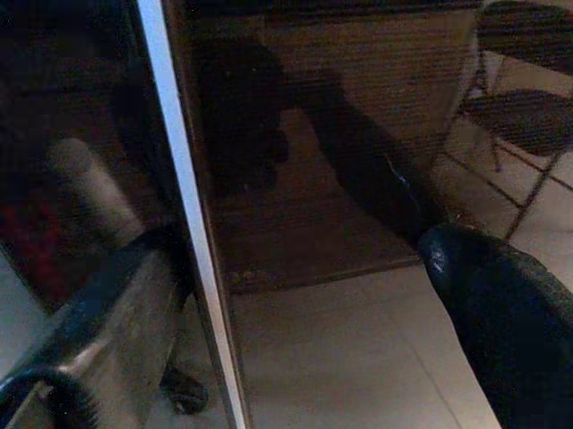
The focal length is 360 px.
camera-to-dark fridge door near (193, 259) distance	7 cm.
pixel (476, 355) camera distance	8 cm.
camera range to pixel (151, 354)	7 cm.
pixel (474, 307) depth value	8 cm.
